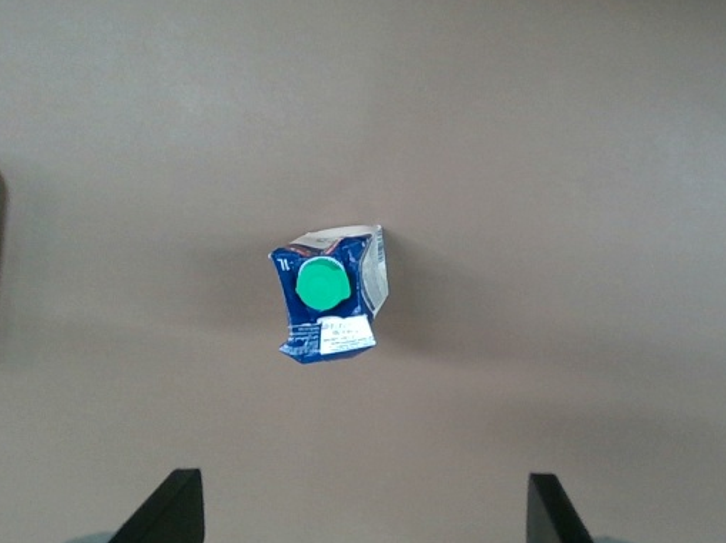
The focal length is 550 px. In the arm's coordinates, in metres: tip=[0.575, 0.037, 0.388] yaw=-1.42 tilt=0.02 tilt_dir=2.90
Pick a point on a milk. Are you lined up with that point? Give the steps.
Milk: pixel (325, 305)
Spot straight below the gripper: (396, 292)
Error right in the picture ≈ -0.040 m
Error up in the picture ≈ 0.021 m (measured parallel to the ground, though from here the point appears below the landing spot)
Picture right, in the arm's axes = (cos(yaw), sin(yaw)) = (cos(-1.42), sin(-1.42)) = (0.150, -0.989)
Picture up, in the arm's axes = (-sin(yaw), cos(yaw)) = (0.989, 0.150)
Move = error right · picture right + error up · picture up = -0.040 · (0.150, -0.989) + 0.021 · (0.989, 0.150) = (0.015, 0.043) m
Target = tip + move = (0.575, 0.037) + (0.015, 0.043) = (0.590, 0.080) m
Distance to move = √(0.015² + 0.043²) = 0.046 m
Lined up (within 0.02 m)? 0.046 ≥ 0.02, so no
